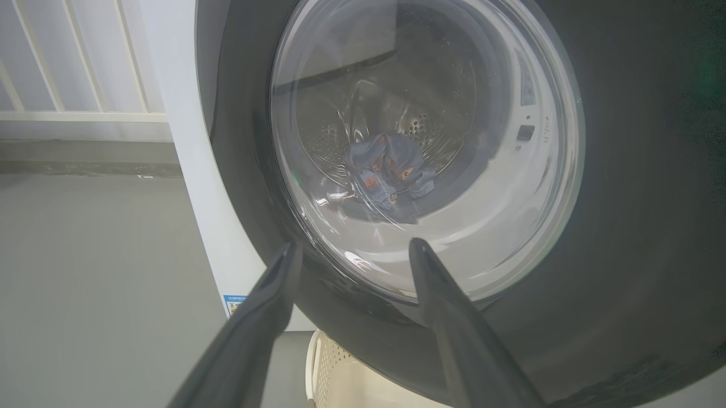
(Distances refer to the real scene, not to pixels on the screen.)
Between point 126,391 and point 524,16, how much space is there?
878 millimetres

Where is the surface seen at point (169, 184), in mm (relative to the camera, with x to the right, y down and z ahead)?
(-813, -132, 1146)

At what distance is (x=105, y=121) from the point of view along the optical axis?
111.3 cm

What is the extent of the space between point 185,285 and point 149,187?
63.7cm

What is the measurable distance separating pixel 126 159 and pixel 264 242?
3.566 ft

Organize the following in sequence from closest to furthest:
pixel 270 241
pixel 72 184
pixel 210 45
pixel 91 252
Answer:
1. pixel 210 45
2. pixel 270 241
3. pixel 91 252
4. pixel 72 184

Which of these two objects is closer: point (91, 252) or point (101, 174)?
point (91, 252)

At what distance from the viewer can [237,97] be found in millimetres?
338

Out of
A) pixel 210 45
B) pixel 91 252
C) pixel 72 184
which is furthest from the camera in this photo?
pixel 72 184

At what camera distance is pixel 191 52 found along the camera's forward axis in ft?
1.076

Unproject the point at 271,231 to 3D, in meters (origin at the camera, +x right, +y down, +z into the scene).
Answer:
(-0.138, 0.023, 0.416)

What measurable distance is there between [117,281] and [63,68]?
87.1cm

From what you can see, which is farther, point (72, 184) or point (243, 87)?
point (72, 184)

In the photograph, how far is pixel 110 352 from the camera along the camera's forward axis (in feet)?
1.837

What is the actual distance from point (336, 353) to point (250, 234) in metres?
0.315

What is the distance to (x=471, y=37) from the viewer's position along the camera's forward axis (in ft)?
1.167

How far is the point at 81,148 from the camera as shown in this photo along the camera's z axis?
3.661 feet

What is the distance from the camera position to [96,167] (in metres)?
1.087

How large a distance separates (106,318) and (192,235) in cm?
31.6

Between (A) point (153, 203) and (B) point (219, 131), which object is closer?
(B) point (219, 131)

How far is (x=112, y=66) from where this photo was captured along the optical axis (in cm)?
96.5

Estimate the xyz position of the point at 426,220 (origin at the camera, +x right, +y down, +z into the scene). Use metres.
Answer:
(0.113, 0.009, 0.503)

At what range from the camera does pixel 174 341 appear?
59.5cm
